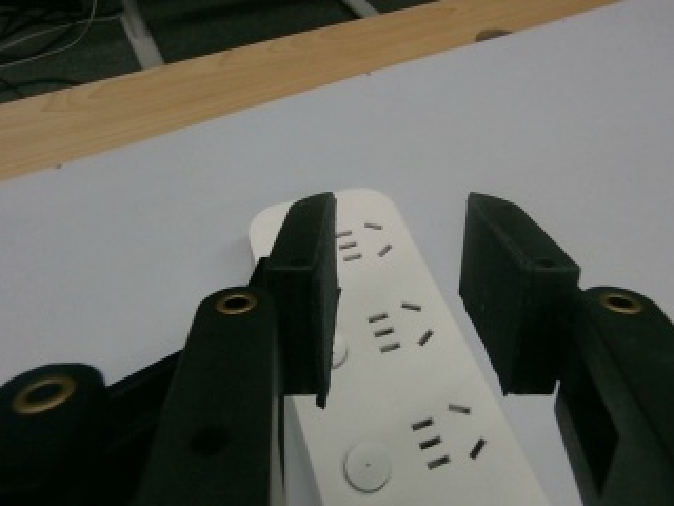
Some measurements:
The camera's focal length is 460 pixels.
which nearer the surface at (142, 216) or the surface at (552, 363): The surface at (552, 363)
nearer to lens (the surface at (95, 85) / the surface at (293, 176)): The surface at (293, 176)
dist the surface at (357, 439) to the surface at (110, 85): 30 cm
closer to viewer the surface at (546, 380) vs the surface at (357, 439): The surface at (546, 380)
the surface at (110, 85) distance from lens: 33 cm
